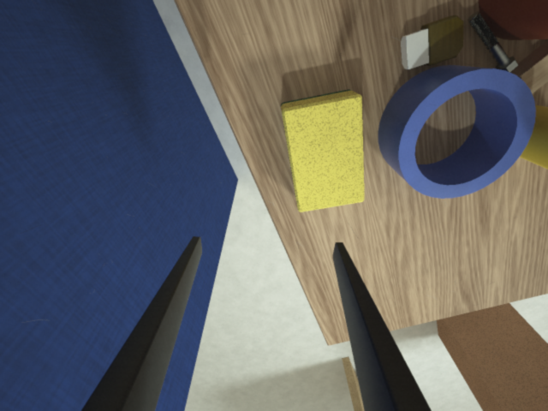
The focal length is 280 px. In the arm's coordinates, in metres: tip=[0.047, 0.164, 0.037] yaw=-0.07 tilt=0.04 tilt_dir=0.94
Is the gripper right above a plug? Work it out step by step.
Plug: at (433, 43)
Spot straight below the gripper: (268, 168)
Error right in the image ≈ 0.123 m
Error up in the image ≈ 0.113 m
Image right, in the arm's axes = (cos(yaw), sin(yaw)) = (cos(-0.07), sin(-0.07)) = (0.998, -0.070)
Image up, in the arm's axes = (-sin(yaw), cos(yaw)) = (0.070, 0.998)
Move = error right × image right + error up × image up = 0.123 × (0.998, -0.070) + 0.113 × (0.070, 0.998) = (0.131, 0.104) m
Goal = tip + move = (0.047, 0.164) + (0.131, 0.104) = (0.178, 0.268) m
Length of the move = √(0.131² + 0.104²) = 0.167 m
Lined up (within 0.02 m)? 0.167 ≥ 0.02, so no
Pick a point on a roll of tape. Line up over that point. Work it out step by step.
Roll of tape: at (485, 140)
Spot straight below the gripper: (268, 168)
Error right in the image ≈ 0.190 m
Error up in the image ≈ 0.041 m
Image right, in the arm's axes = (cos(yaw), sin(yaw)) = (cos(-0.07), sin(-0.07)) = (0.998, -0.070)
Image up, in the arm's axes = (-sin(yaw), cos(yaw)) = (0.070, 0.998)
Move = error right × image right + error up × image up = 0.190 × (0.998, -0.070) + 0.041 × (0.070, 0.998) = (0.192, 0.028) m
Goal = tip + move = (0.047, 0.164) + (0.192, 0.028) = (0.239, 0.192) m
Length of the move = √(0.192² + 0.028²) = 0.194 m
Lined up already (within 0.02 m)? 0.194 ≥ 0.02, so no
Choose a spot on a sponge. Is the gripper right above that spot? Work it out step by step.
Sponge: at (325, 149)
Spot straight below the gripper: (268, 168)
Error right in the image ≈ 0.048 m
Error up in the image ≈ 0.032 m
Image right, in the arm's axes = (cos(yaw), sin(yaw)) = (cos(-0.07), sin(-0.07)) = (0.998, -0.070)
Image up, in the arm's axes = (-sin(yaw), cos(yaw)) = (0.070, 0.998)
Move = error right × image right + error up × image up = 0.048 × (0.998, -0.070) + 0.032 × (0.070, 0.998) = (0.050, 0.029) m
Goal = tip + move = (0.047, 0.164) + (0.050, 0.029) = (0.097, 0.193) m
Length of the move = √(0.050² + 0.029²) = 0.058 m
Lined up (within 0.02 m)? 0.058 ≥ 0.02, so no
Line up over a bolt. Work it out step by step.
Bolt: at (491, 44)
Spot straight below the gripper: (268, 168)
Error right in the image ≈ 0.172 m
Error up in the image ≈ 0.114 m
Image right, in the arm's axes = (cos(yaw), sin(yaw)) = (cos(-0.07), sin(-0.07)) = (0.998, -0.070)
Image up, in the arm's axes = (-sin(yaw), cos(yaw)) = (0.070, 0.998)
Move = error right × image right + error up × image up = 0.172 × (0.998, -0.070) + 0.114 × (0.070, 0.998) = (0.180, 0.102) m
Goal = tip + move = (0.047, 0.164) + (0.180, 0.102) = (0.227, 0.266) m
Length of the move = √(0.180² + 0.102²) = 0.207 m
Lined up already (within 0.02 m)? 0.207 ≥ 0.02, so no
